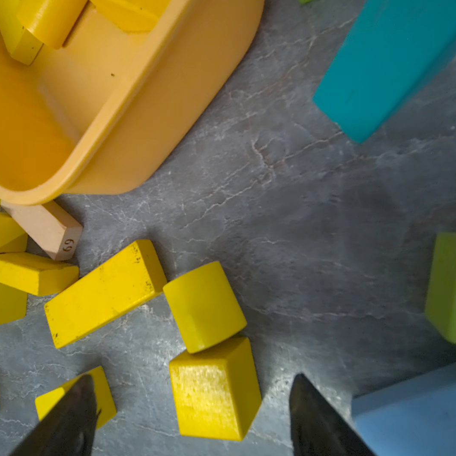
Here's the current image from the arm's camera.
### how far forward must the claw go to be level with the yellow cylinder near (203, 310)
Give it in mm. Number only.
35

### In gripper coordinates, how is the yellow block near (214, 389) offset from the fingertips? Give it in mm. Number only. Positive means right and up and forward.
10, -20, 16

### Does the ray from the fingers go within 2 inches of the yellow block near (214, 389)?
yes

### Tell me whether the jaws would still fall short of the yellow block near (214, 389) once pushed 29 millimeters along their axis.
no

